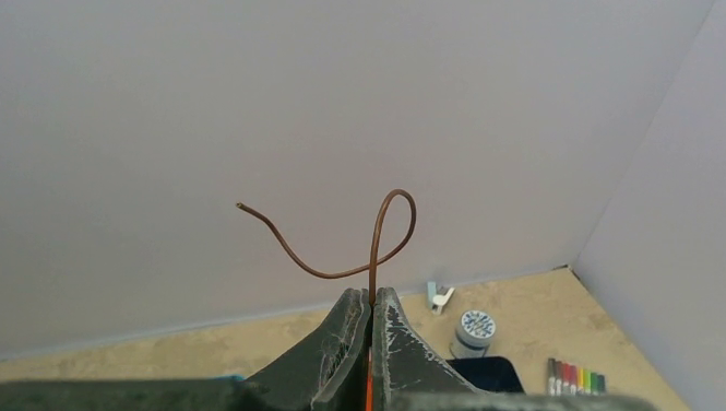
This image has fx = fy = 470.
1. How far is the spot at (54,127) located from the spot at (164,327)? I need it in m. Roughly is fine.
Around 0.37 metres.
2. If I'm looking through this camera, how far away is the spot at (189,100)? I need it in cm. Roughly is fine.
About 56 centimetres.
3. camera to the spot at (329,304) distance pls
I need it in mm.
Depth: 856 millimetres.
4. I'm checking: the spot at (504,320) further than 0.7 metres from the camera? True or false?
true
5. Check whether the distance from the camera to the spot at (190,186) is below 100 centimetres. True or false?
true
